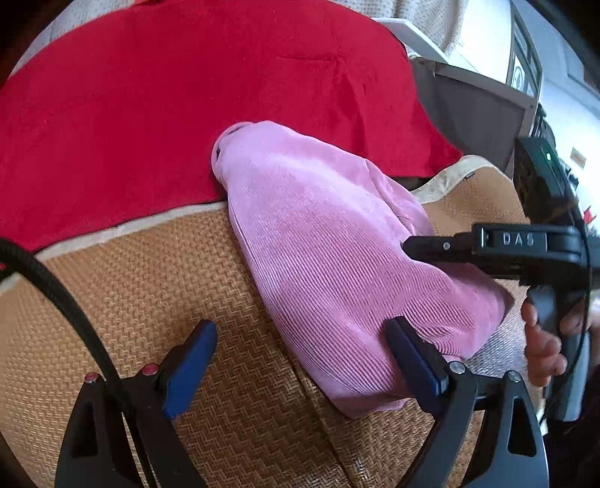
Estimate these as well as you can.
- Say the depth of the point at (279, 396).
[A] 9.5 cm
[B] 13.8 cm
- [B] 13.8 cm
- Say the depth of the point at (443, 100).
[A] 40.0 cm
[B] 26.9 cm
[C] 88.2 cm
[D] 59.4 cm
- [D] 59.4 cm
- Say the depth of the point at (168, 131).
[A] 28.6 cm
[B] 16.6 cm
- [A] 28.6 cm
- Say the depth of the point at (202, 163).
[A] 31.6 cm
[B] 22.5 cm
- [A] 31.6 cm
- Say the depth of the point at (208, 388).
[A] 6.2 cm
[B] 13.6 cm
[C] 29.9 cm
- [B] 13.6 cm
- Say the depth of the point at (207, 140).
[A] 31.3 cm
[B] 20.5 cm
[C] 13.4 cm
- [A] 31.3 cm
